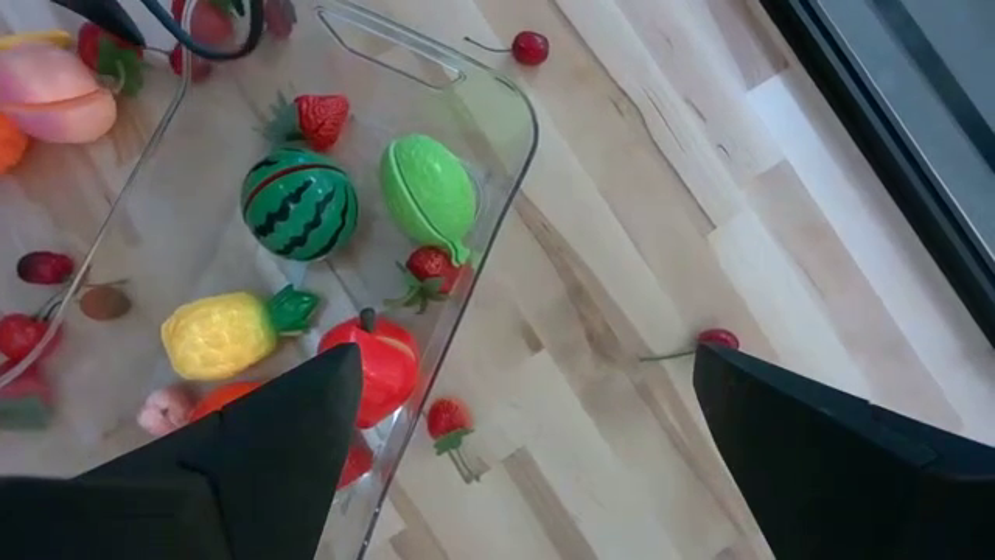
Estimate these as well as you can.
Is the gripper's horizontal pixel coordinate smaller or larger than the yellow pineapple's, when x is measured from the right edge of the camera image? Answer: Smaller.
If y coordinates were measured upward from the bottom edge of the photo, which of the yellow pineapple or the green fruit at [428, 187] would have the smaller y? Answer: The yellow pineapple.
If you swept your gaze across the photo from one side edge to the other, which edge, right or left, should you start from to reach the yellow pineapple as early as possible? Answer: Left.
To push the cherry at [529, 49] toward the striped green melon, which side of the cherry at [529, 49] does my hand go on, left or right, from the camera's view? Answer: Right.
Printing this photo line by line beginning at the top, would the cherry at [529, 49] start printing later than the yellow pineapple? Answer: No.
If this photo were printed across a two-page spread, which page would the striped green melon be on, left or right? Answer: Left.
